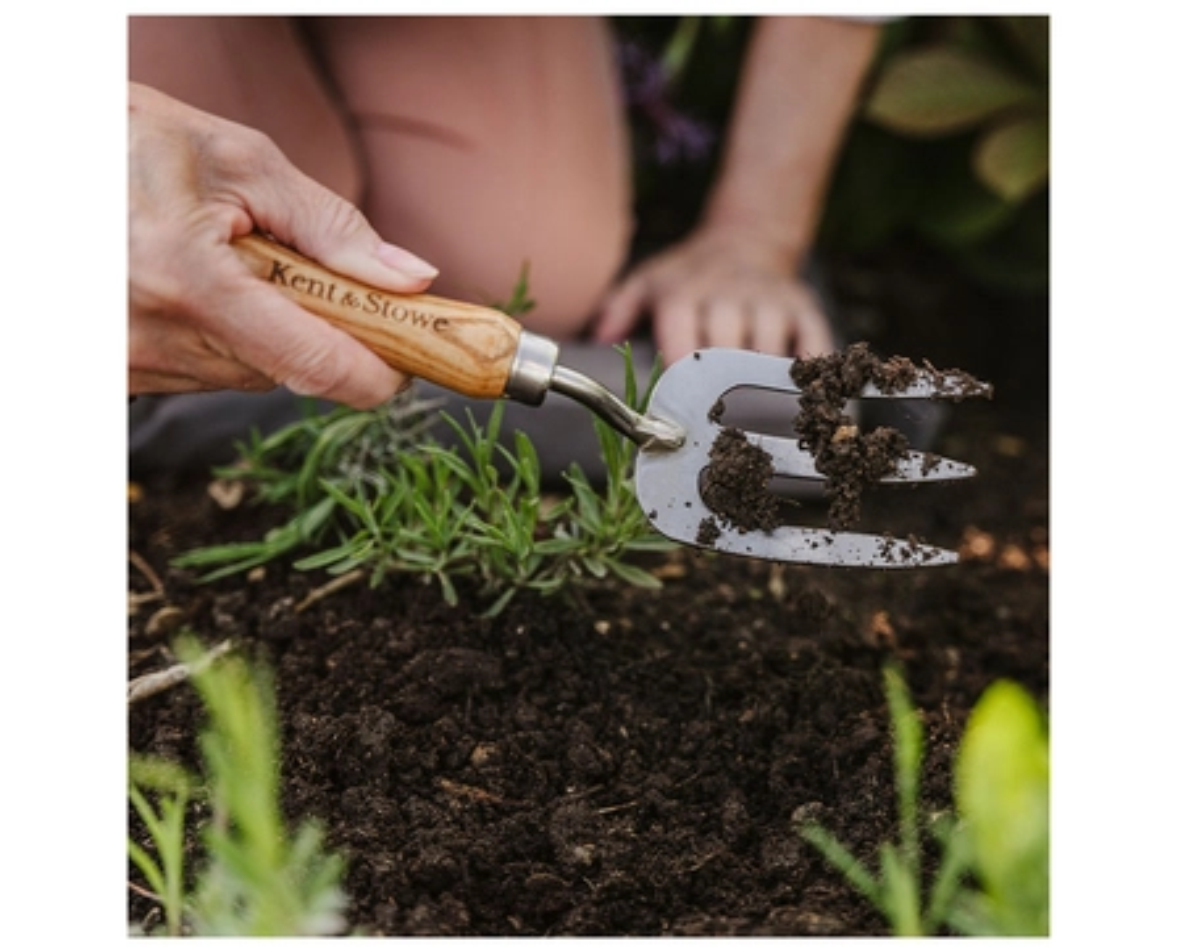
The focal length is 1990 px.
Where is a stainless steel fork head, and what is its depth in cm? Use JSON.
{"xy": [787, 456], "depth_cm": 70.0}
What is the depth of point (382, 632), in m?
0.74
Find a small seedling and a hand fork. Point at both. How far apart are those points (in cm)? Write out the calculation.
Small seedling: pixel (437, 506), depth ≈ 73.8 cm
Hand fork: pixel (661, 430), depth ≈ 69.1 cm
Offset across the image ≈ 8.6 cm
Depth offset = 73.8 - 69.1 = 4.7 cm
Straight-line distance = √(offset across the image² + depth offset²) = √(8.6² + 4.7²) = 9.8 cm
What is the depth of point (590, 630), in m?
0.75
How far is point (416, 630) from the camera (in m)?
0.74
